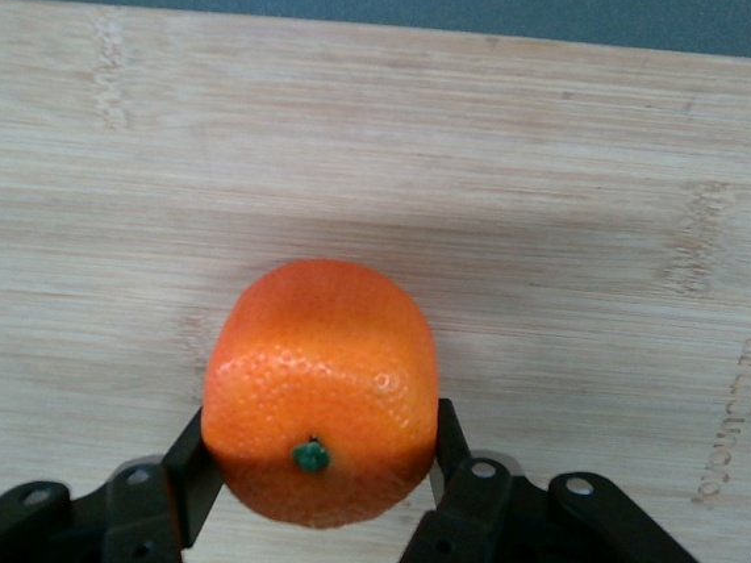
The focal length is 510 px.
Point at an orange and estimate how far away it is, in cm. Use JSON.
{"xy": [320, 404], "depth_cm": 12.3}
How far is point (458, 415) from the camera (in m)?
0.179
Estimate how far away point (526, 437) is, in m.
0.181
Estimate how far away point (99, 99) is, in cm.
15.3
